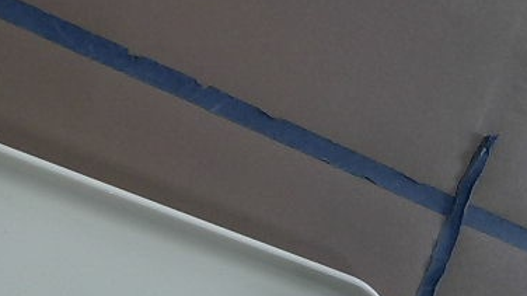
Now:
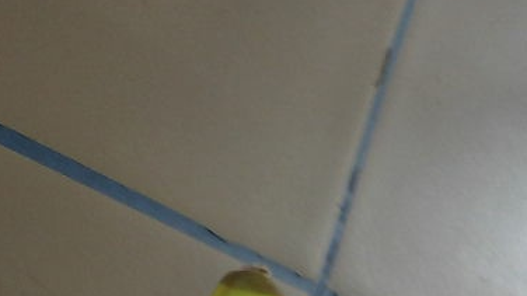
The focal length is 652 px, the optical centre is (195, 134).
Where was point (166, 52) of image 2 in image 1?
out of view
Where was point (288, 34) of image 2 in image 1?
out of view
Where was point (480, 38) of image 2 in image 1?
out of view
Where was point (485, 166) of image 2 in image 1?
out of view
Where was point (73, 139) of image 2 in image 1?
out of view
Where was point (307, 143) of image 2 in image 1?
out of view
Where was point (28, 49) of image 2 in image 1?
out of view
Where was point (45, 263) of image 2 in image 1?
out of view
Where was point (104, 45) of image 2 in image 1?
out of view
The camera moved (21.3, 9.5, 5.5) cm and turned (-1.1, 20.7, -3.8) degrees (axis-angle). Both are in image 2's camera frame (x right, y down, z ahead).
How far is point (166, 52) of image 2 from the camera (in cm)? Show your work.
Same point in image 1: out of view, so can't triangulate
Estimated depth ≈ 40.0 cm
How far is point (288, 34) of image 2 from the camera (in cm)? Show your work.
Same point in image 1: out of view, so can't triangulate
Estimated depth ≈ 45.5 cm
